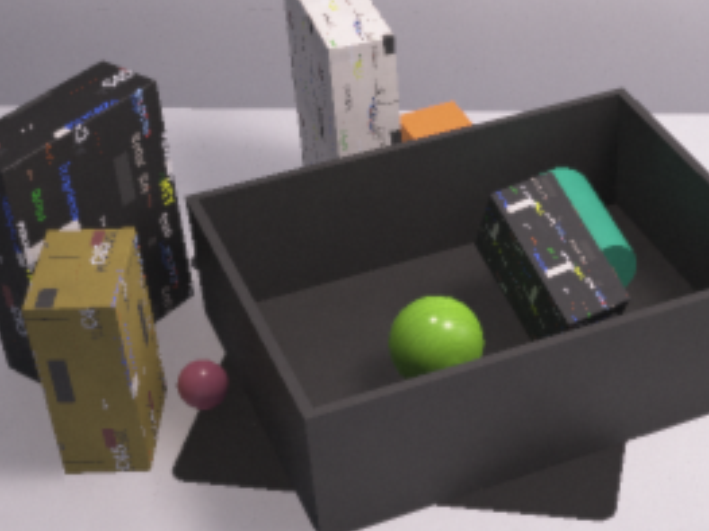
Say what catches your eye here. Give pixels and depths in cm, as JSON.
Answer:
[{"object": "box", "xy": [95, 349], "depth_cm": 116.7}, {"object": "ball", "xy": [203, 384], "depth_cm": 126.4}]

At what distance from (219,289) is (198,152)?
349 millimetres

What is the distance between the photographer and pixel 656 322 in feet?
3.80

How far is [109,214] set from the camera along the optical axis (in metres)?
1.30

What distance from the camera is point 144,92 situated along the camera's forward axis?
1.28 m

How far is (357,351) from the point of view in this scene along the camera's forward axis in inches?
52.33

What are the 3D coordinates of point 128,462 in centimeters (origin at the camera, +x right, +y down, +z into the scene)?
(-17.1, 15.0, 123.2)

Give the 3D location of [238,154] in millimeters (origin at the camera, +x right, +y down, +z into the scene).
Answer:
(-112, -107, 1595)

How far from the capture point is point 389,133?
1.36m

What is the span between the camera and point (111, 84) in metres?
1.29

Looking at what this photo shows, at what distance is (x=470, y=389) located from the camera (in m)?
1.13

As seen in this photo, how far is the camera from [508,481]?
1.20 metres
